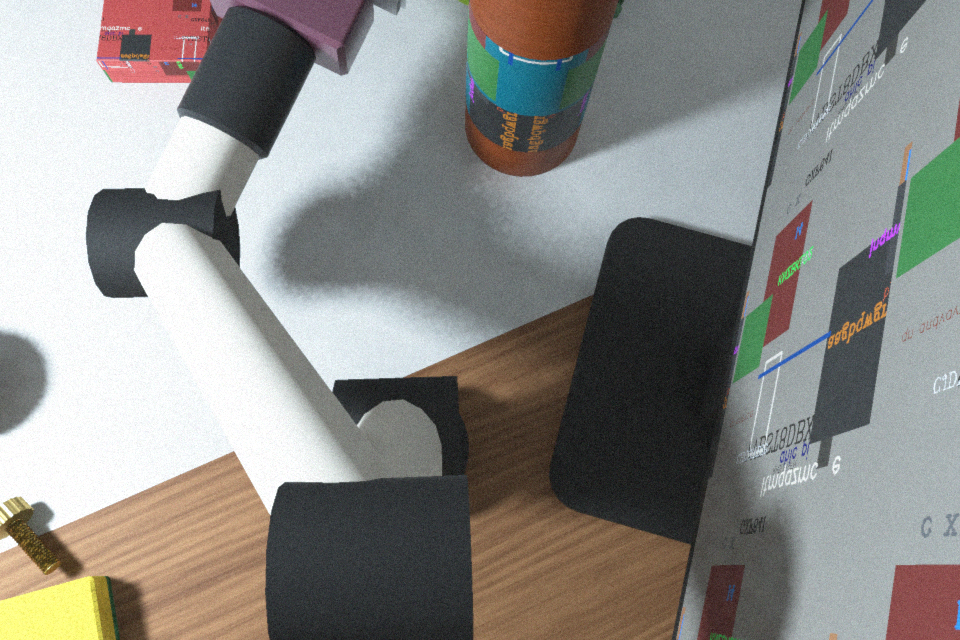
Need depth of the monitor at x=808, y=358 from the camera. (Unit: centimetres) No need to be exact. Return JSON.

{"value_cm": 38}

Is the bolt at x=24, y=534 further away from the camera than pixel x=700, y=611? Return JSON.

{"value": true}

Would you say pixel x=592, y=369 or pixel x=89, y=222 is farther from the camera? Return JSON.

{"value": "pixel x=592, y=369"}

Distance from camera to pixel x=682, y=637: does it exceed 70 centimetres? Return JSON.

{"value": false}

